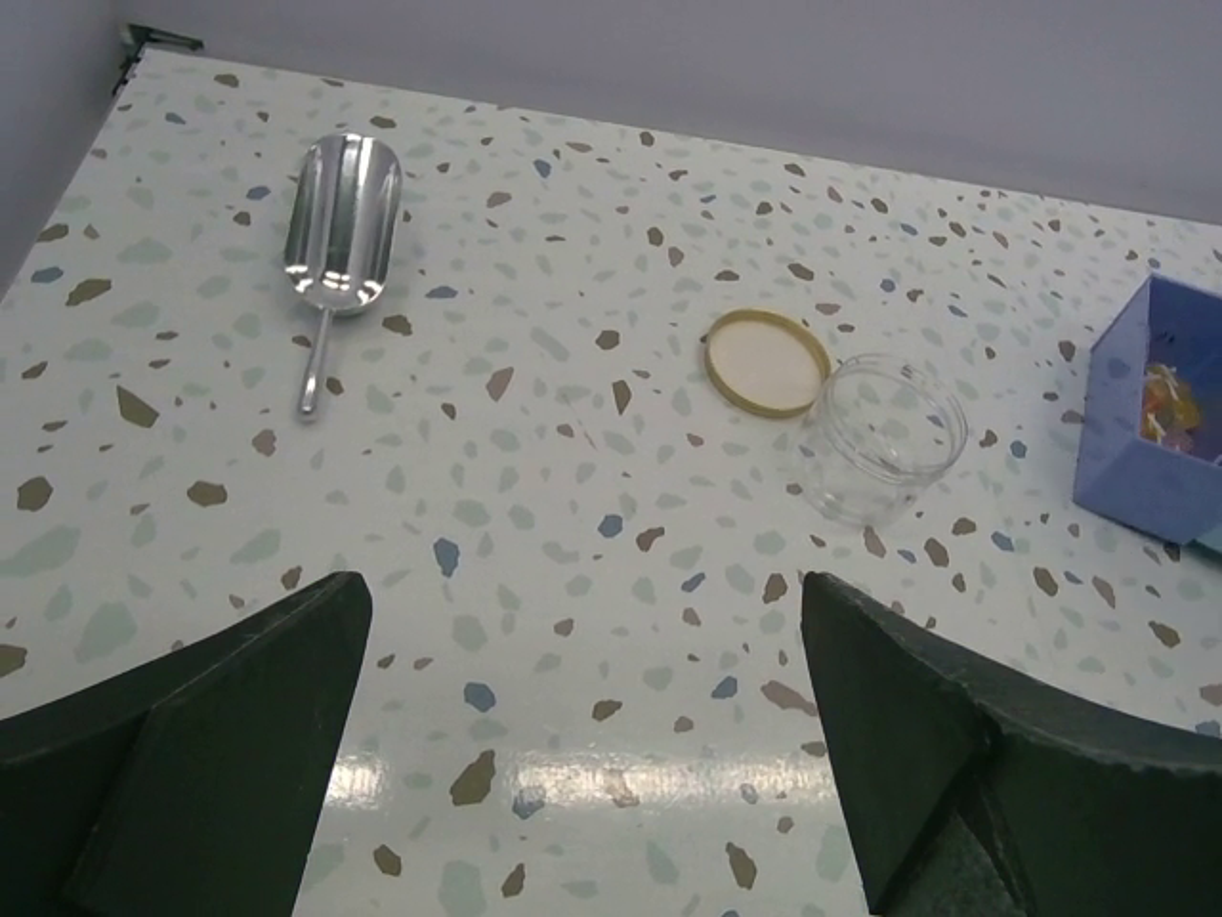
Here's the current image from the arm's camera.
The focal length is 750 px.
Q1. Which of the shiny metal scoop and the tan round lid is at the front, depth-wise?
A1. the shiny metal scoop

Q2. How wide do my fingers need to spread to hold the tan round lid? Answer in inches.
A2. 3.2 in

